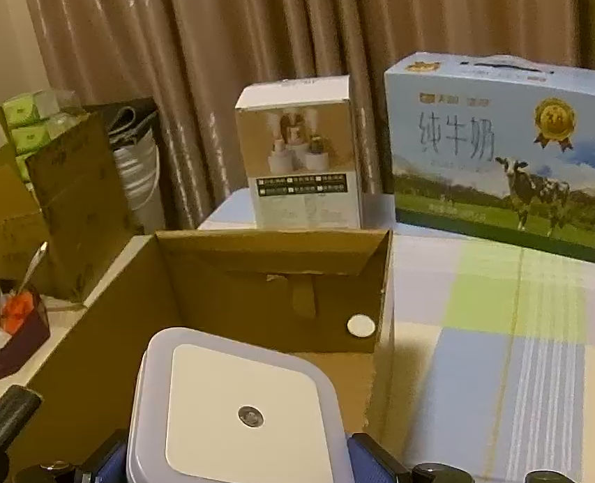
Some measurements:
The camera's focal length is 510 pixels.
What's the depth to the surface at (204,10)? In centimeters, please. Measured from the camera, the surface at (204,10) is 149.7 centimeters away.
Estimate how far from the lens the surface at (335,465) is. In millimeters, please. Along the camera's viewing axis, the surface at (335,465) is 114 millimeters out.
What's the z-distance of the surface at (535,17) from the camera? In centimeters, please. The camera sees the surface at (535,17) at a depth of 125.9 centimeters.
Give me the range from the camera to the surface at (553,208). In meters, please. Measured from the camera, the surface at (553,208) is 0.558 meters away.
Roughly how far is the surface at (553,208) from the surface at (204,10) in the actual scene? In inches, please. Going straight from the surface at (553,208) to the surface at (204,10) covers 50.9 inches.
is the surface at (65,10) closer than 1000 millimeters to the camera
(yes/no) No
